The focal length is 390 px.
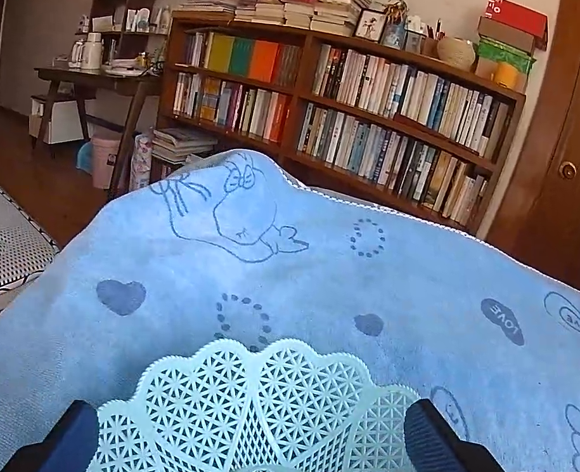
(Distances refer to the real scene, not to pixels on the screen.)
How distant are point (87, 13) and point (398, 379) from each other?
122.19 inches

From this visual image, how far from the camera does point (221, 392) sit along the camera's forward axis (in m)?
0.210

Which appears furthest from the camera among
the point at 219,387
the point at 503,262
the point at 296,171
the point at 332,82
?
the point at 296,171

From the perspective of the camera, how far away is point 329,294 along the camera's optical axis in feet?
1.260

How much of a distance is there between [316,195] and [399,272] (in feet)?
0.532

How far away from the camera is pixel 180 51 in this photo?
1843 mm

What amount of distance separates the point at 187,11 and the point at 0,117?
3.300 meters

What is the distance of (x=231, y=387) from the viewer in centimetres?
21.4

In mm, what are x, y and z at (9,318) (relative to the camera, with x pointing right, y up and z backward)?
(-185, -49, -206)

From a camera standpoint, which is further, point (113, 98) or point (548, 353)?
point (113, 98)

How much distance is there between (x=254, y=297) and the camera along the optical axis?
33.8cm

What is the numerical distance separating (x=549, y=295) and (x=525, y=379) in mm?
251

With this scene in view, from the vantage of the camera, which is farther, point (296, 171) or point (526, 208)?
point (296, 171)

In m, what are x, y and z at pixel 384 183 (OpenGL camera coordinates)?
(0.362, 0.206, -1.465)

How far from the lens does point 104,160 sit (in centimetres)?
226.3

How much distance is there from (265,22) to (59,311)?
1595 millimetres

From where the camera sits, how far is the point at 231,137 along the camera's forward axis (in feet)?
6.099

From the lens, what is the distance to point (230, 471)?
196 mm

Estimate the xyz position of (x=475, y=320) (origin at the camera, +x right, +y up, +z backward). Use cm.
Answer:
(22.1, -9.1, -41.5)

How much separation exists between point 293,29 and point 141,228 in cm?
138.9

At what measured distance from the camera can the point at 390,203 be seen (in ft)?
4.643

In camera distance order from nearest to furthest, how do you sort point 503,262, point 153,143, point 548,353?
point 548,353, point 503,262, point 153,143

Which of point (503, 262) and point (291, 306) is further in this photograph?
point (503, 262)
